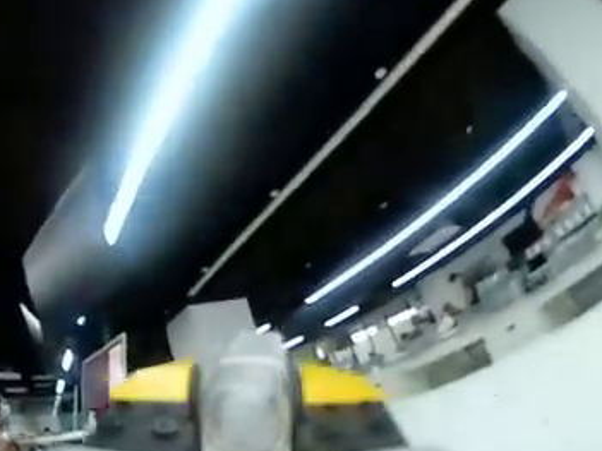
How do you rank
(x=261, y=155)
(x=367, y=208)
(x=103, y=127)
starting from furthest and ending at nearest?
(x=367, y=208), (x=261, y=155), (x=103, y=127)

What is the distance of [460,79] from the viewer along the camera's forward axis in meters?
3.000

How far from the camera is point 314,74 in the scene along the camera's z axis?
8.273 feet

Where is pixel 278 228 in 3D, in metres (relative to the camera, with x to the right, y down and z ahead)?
(-0.257, 0.039, 4.166)

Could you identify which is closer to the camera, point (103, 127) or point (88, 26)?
point (88, 26)

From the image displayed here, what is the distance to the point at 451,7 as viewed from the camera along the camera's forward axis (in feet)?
7.070

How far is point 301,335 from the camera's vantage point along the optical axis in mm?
5788

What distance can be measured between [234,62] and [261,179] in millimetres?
1312

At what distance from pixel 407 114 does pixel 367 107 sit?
65.6cm

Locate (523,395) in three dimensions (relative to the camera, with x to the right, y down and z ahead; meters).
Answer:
(0.376, 0.275, 0.459)

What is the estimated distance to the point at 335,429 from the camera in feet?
0.259

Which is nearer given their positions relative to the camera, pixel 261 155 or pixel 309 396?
pixel 309 396

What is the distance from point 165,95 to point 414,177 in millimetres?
3211

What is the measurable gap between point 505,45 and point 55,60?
12.165 feet

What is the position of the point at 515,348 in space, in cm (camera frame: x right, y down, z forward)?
(136.7, 76.7, 186.9)

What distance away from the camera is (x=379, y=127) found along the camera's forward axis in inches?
127.60

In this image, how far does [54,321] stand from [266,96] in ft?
6.919

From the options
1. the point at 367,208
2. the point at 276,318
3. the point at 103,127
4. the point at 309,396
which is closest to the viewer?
the point at 309,396

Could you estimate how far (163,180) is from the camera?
2861 millimetres

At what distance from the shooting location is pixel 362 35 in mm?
2353

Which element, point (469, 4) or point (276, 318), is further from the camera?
point (276, 318)

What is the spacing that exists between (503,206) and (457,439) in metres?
5.139

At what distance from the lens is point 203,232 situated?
3.725m
